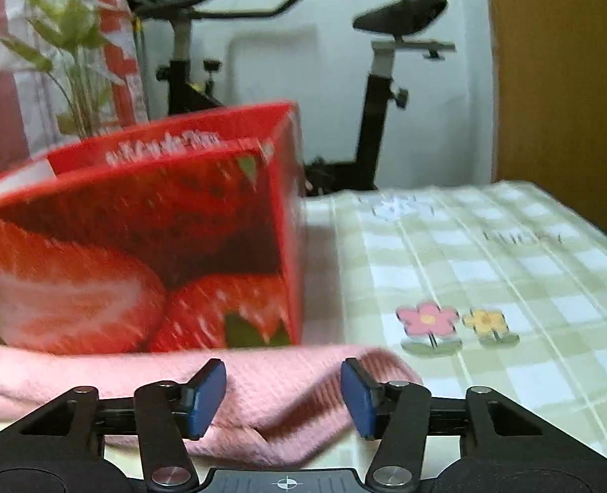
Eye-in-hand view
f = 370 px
Input: Please tell me the depth of the point at [68, 164] as seen from the camera. No need to be exact. Say it as you would aloud.
Output: thirty-seven centimetres
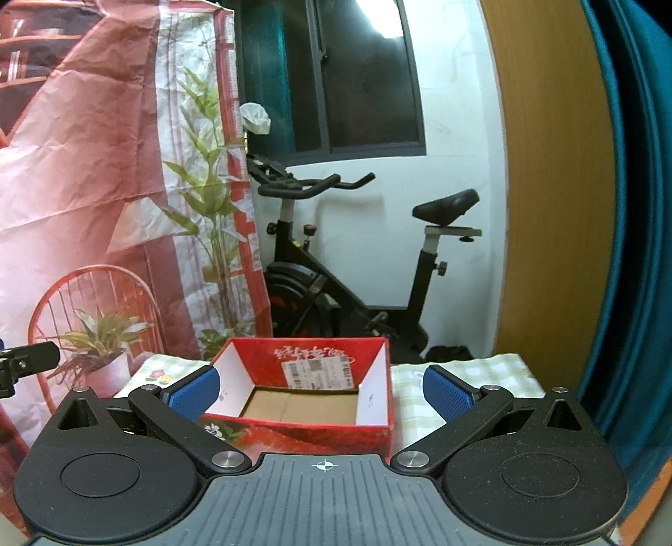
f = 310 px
Input: Please tell me the depth of the point at [422, 354] as seen from the camera. No need to be exact. Say it as you would aloud.
Output: one hundred forty-two centimetres
